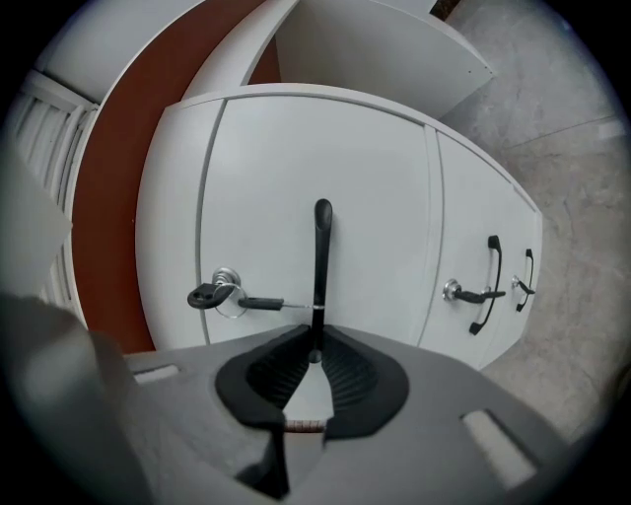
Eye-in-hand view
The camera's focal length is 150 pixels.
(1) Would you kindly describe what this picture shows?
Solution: A grey and black gripper is positioned in front of a white cabinet with black handles and keys in its locks, with a grey floor visible to the right.
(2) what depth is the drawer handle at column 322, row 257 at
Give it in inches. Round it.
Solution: 4 in.
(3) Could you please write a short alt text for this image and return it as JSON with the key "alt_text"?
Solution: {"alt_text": "Fisheye view of a gripper facing white cabinet fronts with keys in the locks"}
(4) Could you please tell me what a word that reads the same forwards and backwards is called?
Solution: A word that reads the same forwards and backwards is called a palindrome.
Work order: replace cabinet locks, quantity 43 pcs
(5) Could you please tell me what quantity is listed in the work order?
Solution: The work order lists a quantity of 43 pcs.
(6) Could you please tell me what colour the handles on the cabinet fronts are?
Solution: Black
